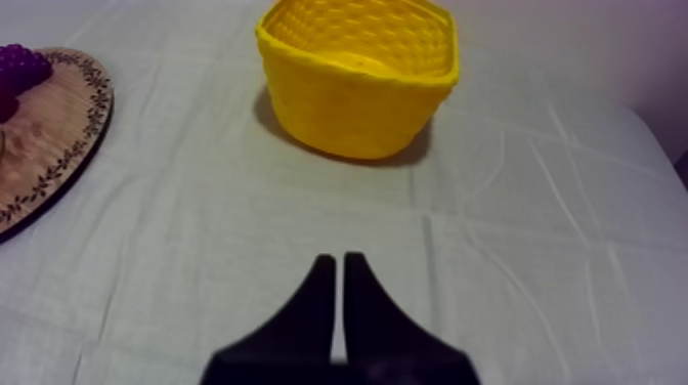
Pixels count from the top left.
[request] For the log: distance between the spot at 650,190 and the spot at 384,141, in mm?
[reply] 432 millimetres
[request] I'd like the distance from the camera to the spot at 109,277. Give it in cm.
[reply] 24.2 centimetres
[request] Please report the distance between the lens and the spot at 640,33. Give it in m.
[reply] 0.549 metres
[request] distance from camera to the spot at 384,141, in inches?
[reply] 13.6 inches
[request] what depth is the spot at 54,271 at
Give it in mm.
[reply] 230 millimetres
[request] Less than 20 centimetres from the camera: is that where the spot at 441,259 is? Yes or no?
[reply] no
